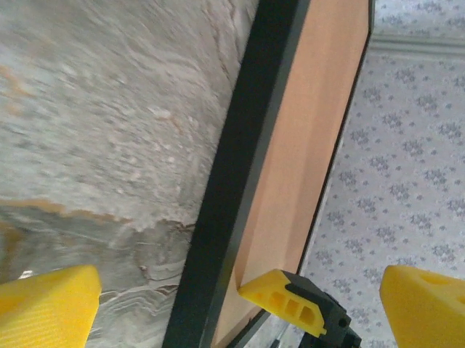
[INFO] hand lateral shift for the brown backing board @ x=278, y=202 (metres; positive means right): 0.038
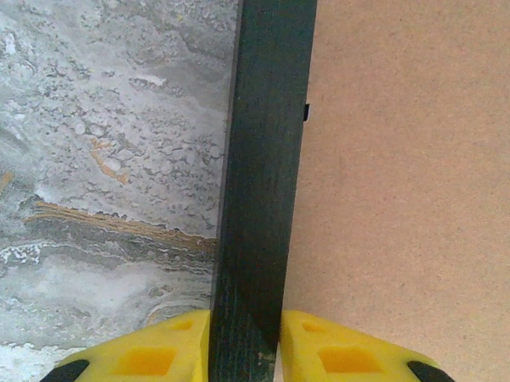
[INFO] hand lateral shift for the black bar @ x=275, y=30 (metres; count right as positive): 0.006
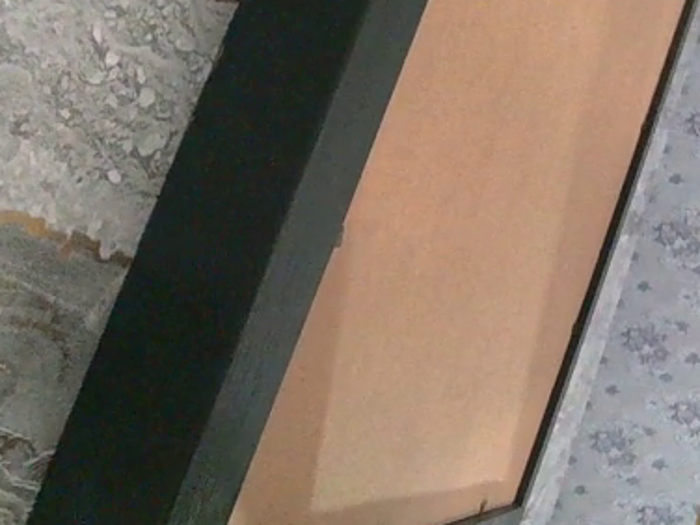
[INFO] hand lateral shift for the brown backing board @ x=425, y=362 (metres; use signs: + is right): 0.027
